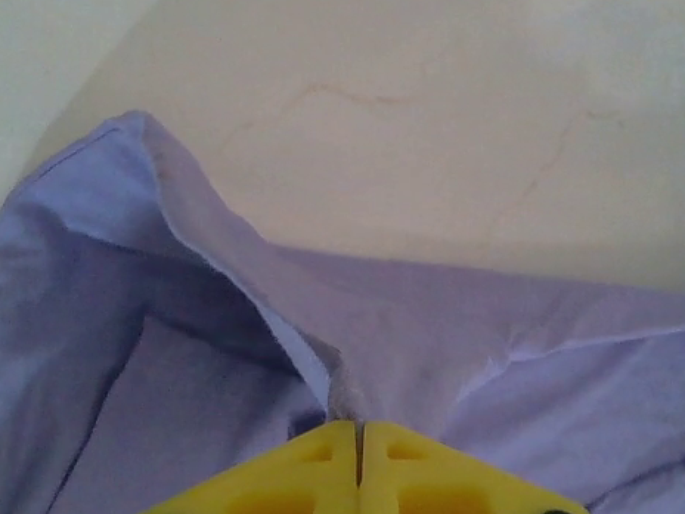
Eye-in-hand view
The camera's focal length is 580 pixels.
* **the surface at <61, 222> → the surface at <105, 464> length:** 10.7 centimeters.
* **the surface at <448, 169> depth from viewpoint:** 37.8 centimeters.
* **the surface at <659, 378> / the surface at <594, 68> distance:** 26.3 centimeters.
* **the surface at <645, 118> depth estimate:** 50.4 centimeters.
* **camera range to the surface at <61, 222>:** 25.1 centimeters.
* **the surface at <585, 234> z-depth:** 44.7 centimeters.
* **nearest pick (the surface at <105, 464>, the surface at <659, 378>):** The surface at <105, 464>.
